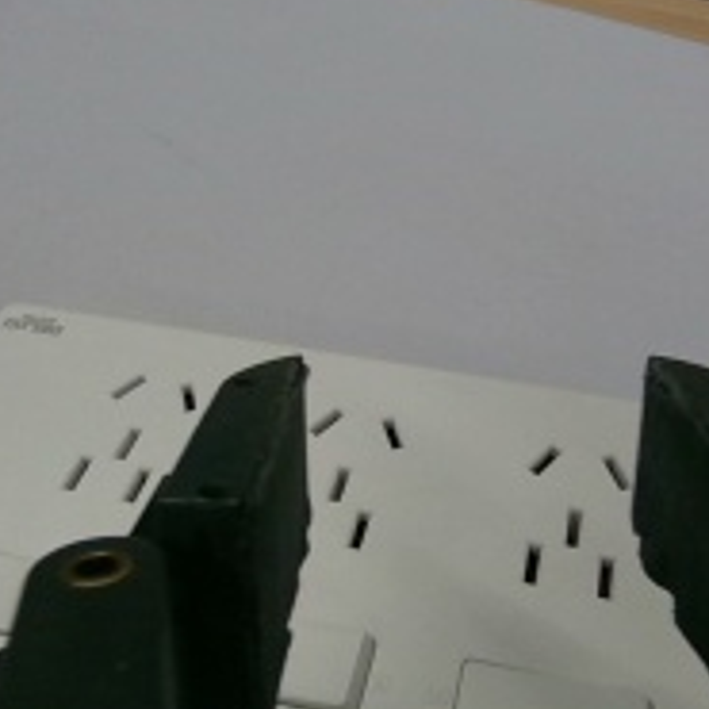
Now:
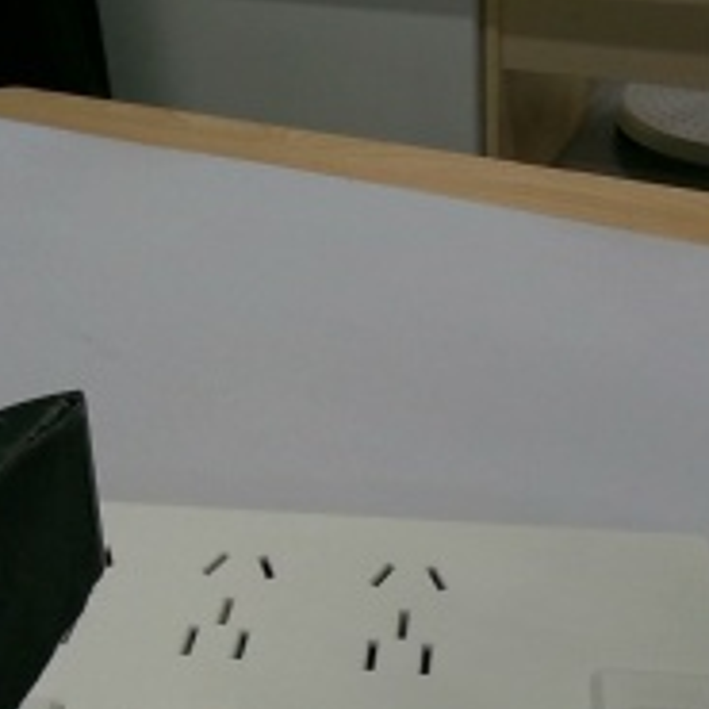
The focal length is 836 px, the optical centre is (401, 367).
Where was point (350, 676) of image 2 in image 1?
[504, 589]
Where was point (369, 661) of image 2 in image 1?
[530, 571]
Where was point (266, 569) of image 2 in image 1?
[391, 436]
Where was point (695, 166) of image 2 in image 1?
out of view
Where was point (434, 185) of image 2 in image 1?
[576, 8]
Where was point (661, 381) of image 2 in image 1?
out of view
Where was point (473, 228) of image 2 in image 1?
[630, 55]
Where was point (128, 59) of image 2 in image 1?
out of view
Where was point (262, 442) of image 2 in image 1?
[373, 281]
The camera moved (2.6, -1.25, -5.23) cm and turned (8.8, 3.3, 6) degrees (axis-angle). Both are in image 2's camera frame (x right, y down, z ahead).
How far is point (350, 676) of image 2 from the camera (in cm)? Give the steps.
In image 1: (504, 589)
Lens distortion: small
Corrected for the turn = (504, 589) rotated by (-8.8, -3.3, -6) degrees = (490, 721)
Disparity in x = 490 - 350 = 140 px
Pixels from centre = 490 - 401 = 89 px
Depth = (focal length × move right - pixels from centre × move ahead) / disparity = (836 × 2.6 - 89 × (-5.23)) / 140 = (2173.6 - (-465.47)) / 140 = 2639.07 / 140 = 18.9 cm
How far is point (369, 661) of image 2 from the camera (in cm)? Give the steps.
In image 1: (530, 571)
Lens distortion: small
Corrected for the turn = (530, 571) rotated by (-8.8, -3.3, -6) degrees = (515, 698)
Disparity in x = 515 - 369 = 146 px
Pixels from centre = 515 - 401 = 114 px
Depth = (focal length × move right - pixels from centre × move ahead) / disparity = (836 × 2.6 - 114 × (-5.23)) / 146 = (2173.6 - (-596.22)) / 146 = 2769.82 / 146 = 19.0 cm
